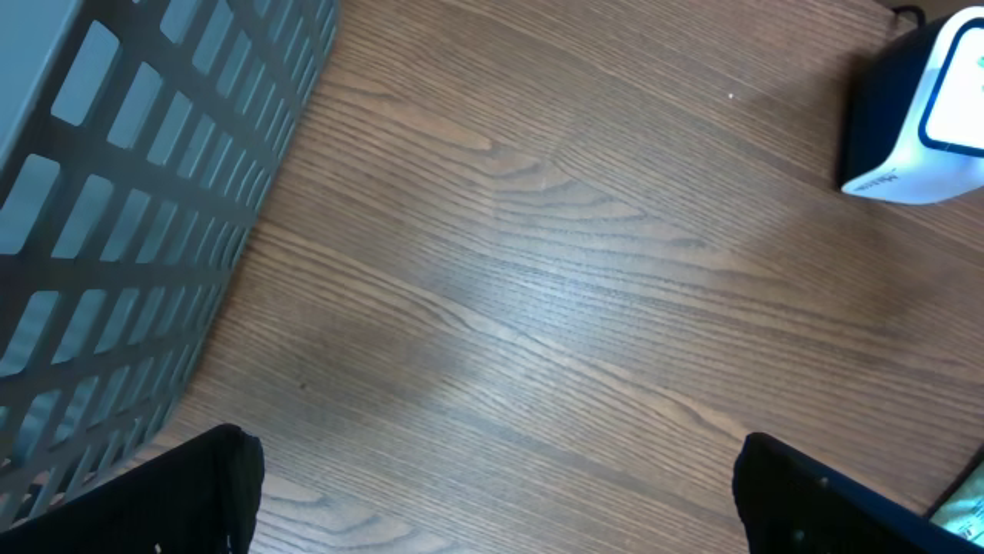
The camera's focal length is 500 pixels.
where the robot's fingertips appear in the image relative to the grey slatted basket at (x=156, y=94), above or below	below
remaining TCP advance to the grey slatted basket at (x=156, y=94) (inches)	3.9
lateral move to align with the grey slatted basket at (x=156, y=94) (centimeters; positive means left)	+11.0
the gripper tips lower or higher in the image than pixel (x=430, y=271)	lower
